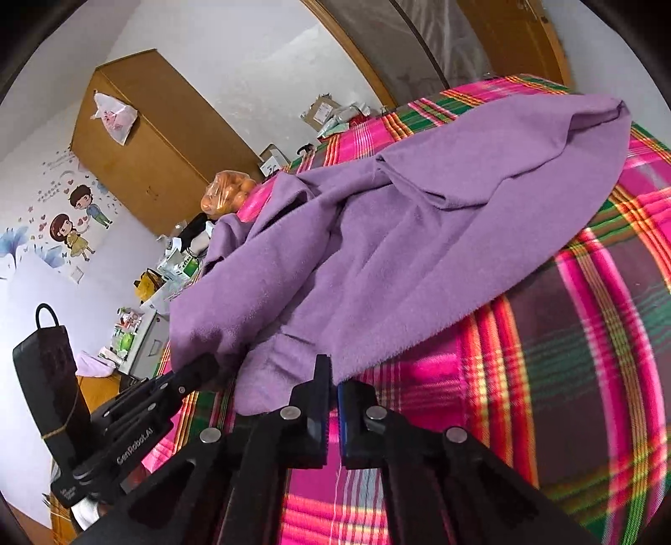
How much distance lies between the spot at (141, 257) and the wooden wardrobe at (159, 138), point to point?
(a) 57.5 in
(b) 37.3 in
b
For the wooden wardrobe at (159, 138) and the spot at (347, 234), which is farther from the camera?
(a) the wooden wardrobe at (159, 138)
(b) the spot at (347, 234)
a
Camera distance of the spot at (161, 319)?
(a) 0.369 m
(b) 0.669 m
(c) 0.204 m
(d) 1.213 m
d
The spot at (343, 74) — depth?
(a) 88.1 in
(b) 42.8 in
b
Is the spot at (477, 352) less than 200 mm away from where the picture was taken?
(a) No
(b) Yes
b
